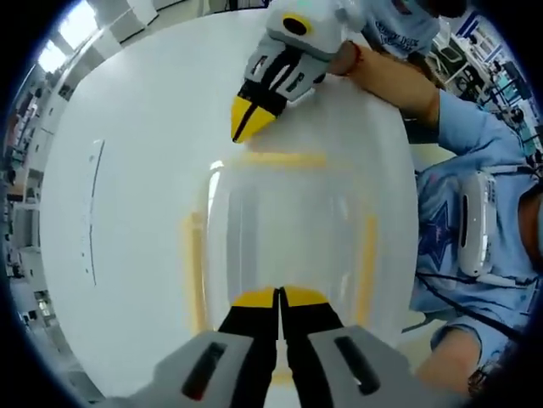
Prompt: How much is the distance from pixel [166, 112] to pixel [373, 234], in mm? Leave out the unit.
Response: 360

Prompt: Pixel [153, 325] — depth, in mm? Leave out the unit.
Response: 182

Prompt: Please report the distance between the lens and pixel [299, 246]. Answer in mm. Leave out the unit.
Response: 203

